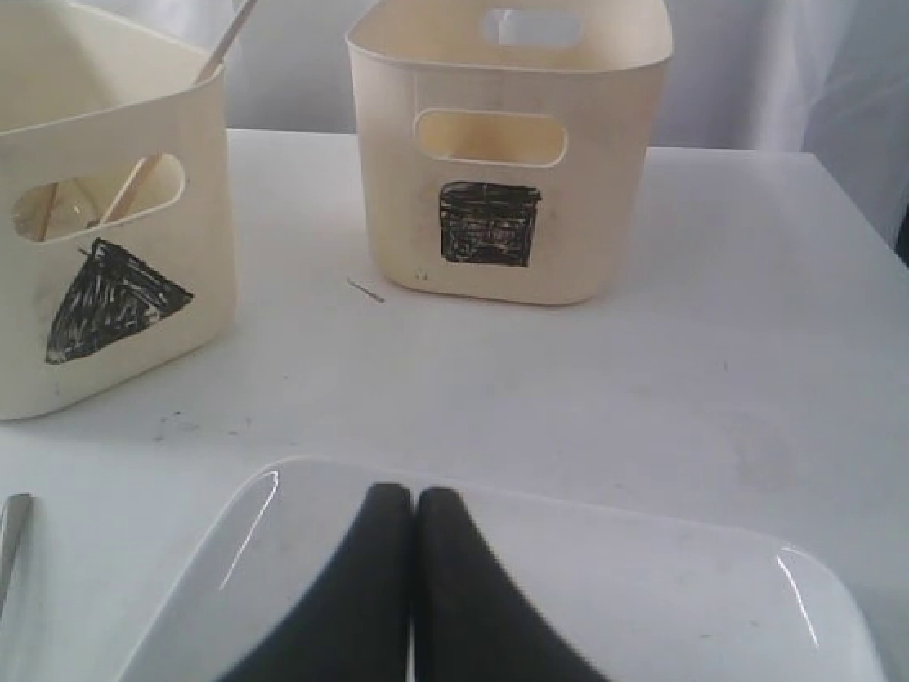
Is the large white square plate at column 628, row 605 left or right of the gripper, and by how much?
My estimate is 87 millimetres to the right.

Ignoring left-right and up-down, how far ahead of the fingers along the gripper's pointing direction is the large white square plate at column 628, row 605?
157 millimetres along the approach axis.

How much up or down, in tool terms, separates the jaws' aim from the large white square plate at column 628, row 605?
A correction of 140 millimetres down.

